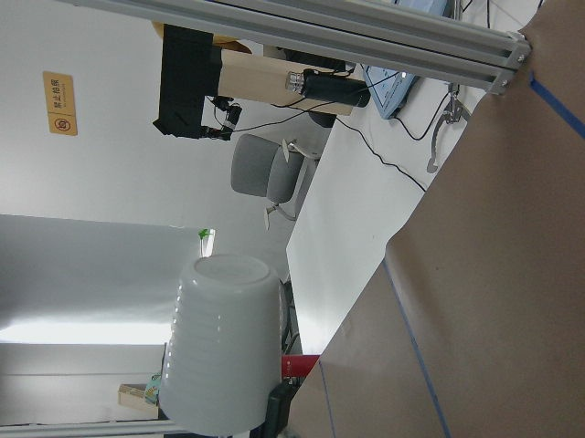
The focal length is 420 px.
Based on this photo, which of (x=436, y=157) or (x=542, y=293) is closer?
(x=542, y=293)

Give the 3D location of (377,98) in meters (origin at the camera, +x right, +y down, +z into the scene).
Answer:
(0.205, -0.295, 1.040)

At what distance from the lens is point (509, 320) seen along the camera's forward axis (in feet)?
1.628

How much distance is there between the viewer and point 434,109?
0.851 metres

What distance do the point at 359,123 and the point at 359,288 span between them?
46.2 cm

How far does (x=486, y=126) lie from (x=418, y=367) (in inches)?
14.77

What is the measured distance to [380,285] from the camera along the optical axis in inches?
31.34

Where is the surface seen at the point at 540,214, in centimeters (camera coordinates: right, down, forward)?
(27.3, -0.3, 46.6)

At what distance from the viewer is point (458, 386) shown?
56.9cm

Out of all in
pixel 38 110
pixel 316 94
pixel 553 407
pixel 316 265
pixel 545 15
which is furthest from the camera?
pixel 38 110

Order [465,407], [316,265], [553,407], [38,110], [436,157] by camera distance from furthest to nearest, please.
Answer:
[38,110]
[316,265]
[436,157]
[465,407]
[553,407]

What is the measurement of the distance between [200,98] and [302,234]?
0.662 m

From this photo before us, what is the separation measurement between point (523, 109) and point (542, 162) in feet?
0.247

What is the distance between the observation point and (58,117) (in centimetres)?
249.8

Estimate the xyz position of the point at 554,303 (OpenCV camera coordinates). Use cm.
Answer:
(27.3, 9.0, 44.1)

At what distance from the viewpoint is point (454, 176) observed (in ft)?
2.005

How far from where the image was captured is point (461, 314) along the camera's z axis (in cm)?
57.6

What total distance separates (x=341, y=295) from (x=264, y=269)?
0.980m

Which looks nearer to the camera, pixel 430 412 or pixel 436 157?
pixel 430 412

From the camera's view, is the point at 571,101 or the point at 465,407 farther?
the point at 465,407

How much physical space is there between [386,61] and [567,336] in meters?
0.344

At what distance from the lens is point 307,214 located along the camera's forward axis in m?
1.569

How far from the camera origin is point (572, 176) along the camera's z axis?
0.432 meters
